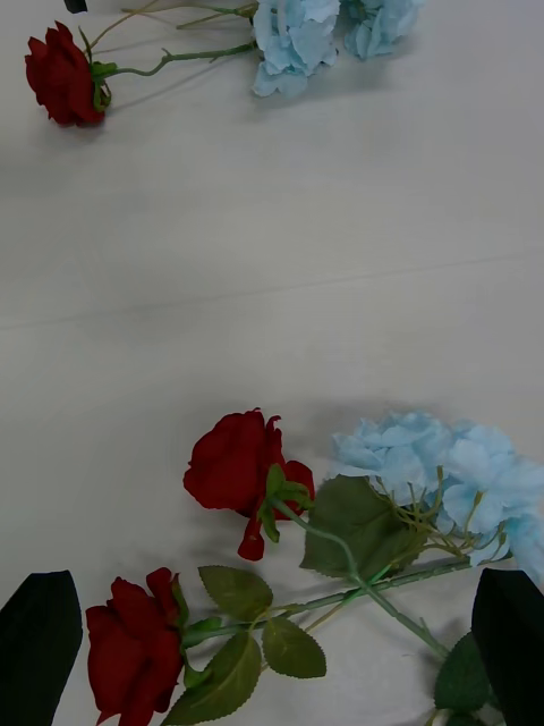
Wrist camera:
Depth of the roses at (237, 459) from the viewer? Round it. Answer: It's roughly 30cm from the lens.
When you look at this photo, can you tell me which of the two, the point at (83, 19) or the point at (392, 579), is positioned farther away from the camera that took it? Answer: The point at (83, 19) lies farther out.
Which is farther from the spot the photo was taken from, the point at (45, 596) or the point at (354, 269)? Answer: The point at (354, 269) is further away.
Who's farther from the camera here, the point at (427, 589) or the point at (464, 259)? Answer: It's the point at (464, 259).
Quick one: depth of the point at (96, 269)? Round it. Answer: 44cm from the camera.
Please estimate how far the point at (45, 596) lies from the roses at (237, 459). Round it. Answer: roughly 22cm
